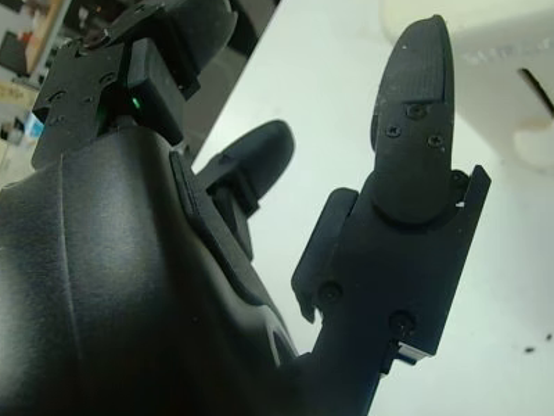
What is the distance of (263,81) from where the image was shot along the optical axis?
1.801ft

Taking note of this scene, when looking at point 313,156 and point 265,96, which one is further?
point 265,96

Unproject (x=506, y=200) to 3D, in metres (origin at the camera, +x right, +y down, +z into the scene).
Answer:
(0.156, -0.005, 0.273)

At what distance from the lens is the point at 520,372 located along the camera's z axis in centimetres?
23.3

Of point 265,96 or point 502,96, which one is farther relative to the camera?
point 265,96

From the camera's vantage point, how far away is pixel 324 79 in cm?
45.6

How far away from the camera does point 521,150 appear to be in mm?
212

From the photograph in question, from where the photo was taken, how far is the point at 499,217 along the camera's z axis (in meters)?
0.273

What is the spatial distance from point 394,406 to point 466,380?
0.187ft

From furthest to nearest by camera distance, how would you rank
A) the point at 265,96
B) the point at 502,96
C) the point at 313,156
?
the point at 265,96 → the point at 313,156 → the point at 502,96

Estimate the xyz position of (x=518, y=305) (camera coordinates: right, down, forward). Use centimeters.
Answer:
(15.1, 6.1, 24.6)

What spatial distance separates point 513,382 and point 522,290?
0.056 meters

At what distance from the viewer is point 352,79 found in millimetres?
425

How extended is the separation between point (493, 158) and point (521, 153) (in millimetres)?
80

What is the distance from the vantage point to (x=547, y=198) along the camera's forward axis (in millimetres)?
254

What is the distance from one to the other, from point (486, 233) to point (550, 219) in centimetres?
3.9

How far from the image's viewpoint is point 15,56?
2873 millimetres

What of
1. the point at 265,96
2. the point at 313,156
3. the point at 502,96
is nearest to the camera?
the point at 502,96

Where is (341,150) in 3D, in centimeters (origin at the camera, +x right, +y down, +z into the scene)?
(6.3, -5.6, 40.3)

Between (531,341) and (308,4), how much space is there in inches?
17.88

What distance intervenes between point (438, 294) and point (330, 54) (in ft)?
1.417

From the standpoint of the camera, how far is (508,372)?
0.237 m
